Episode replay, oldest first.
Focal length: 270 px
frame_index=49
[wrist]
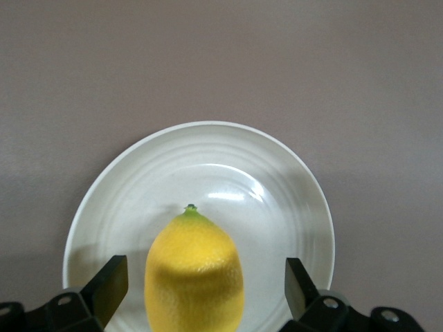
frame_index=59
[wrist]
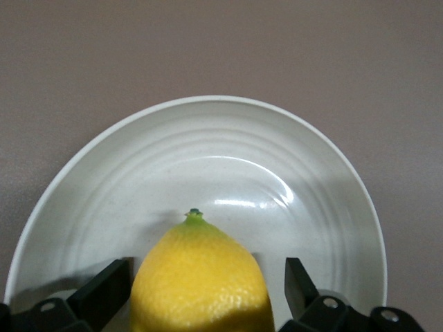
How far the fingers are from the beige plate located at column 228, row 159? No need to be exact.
7 cm
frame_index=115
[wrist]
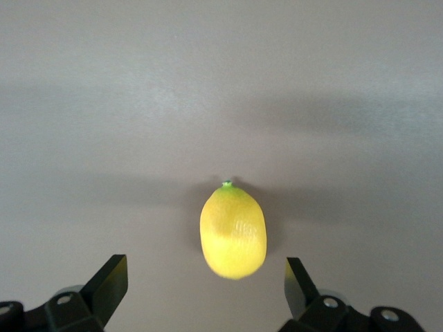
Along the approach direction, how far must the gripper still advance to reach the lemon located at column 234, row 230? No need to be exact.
7 cm
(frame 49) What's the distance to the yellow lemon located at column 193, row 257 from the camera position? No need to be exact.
15 cm
